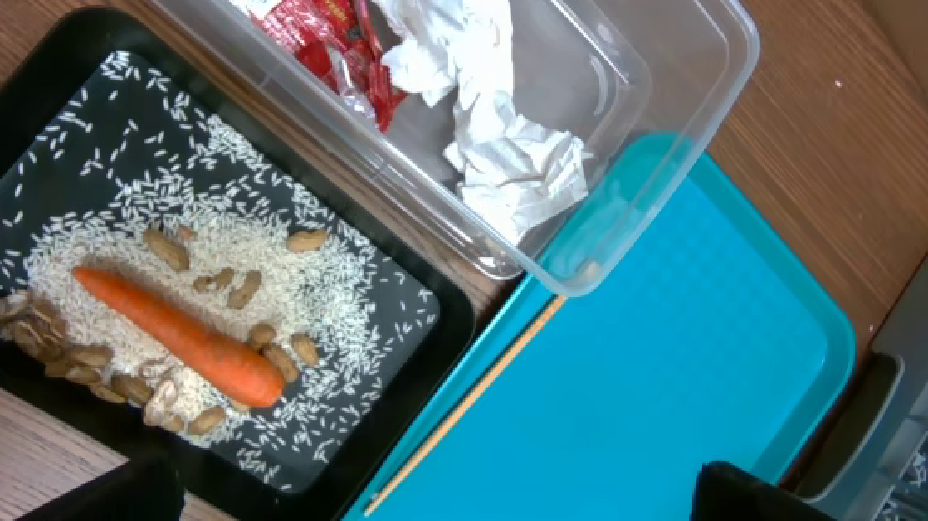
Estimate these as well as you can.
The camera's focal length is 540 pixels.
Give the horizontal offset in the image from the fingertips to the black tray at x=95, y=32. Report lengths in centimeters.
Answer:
It comes to 18.1 centimeters to the left.
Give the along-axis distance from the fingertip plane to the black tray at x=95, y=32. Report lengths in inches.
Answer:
Estimated 9.5 inches.
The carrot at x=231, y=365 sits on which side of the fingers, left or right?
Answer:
My answer: left.
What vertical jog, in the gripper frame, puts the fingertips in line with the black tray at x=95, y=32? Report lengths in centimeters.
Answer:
The up/down move of the end effector in its own frame that lines it up with the black tray at x=95, y=32 is 7.1 centimeters up.
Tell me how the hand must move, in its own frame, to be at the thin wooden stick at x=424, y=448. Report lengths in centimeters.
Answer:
Go 1.0 centimeters to the left, 19.1 centimeters down and 21.7 centimeters forward.
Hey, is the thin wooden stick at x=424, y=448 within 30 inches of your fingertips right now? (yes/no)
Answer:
yes
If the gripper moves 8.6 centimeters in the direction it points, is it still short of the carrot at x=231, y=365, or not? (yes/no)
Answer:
yes
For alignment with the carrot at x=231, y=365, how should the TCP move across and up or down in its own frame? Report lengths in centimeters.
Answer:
In the gripper frame, pointing the fingers straight at the carrot at x=231, y=365 calls for a shift of 11.8 centimeters to the left and 10.2 centimeters down.
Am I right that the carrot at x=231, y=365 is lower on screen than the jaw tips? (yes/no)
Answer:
No.
